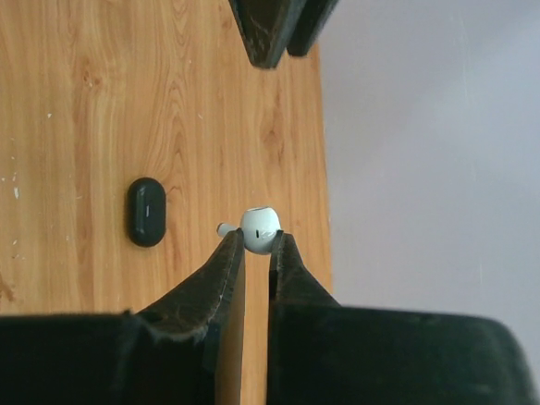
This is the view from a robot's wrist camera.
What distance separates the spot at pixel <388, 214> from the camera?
About 63.4 centimetres.
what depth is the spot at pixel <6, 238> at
About 29.8 centimetres.
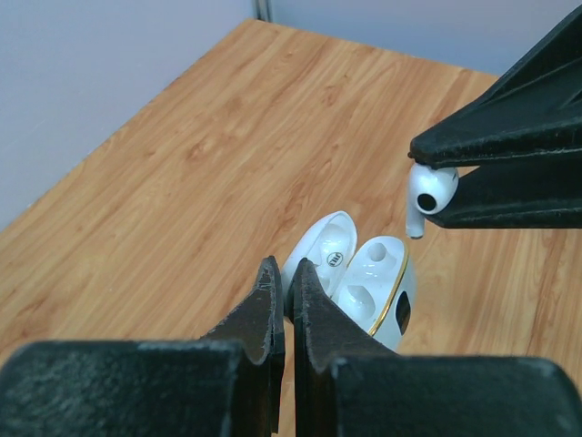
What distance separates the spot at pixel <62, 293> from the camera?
About 46.8 centimetres.
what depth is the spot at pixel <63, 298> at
About 46.5 centimetres.
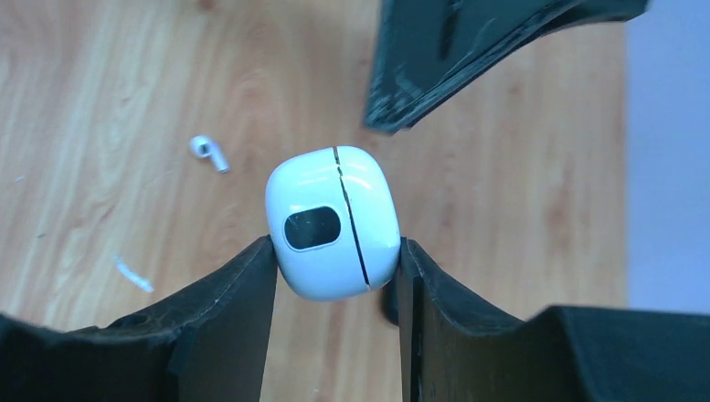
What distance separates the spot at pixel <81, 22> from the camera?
About 25.3 centimetres.
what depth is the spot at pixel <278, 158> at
About 30.9 centimetres.
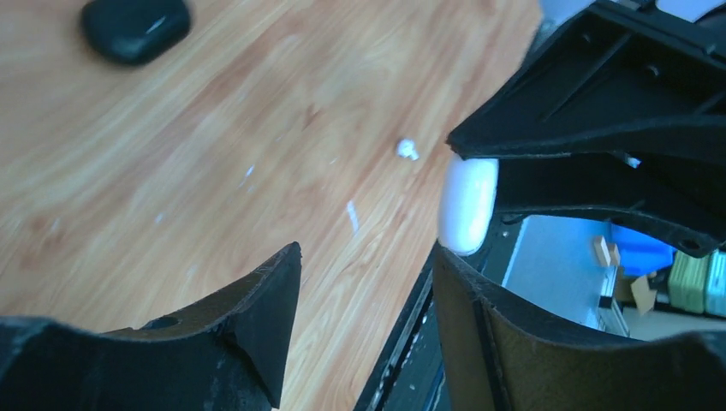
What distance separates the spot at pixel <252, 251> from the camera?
About 27.8 centimetres.
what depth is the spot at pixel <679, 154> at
About 13.5 centimetres.
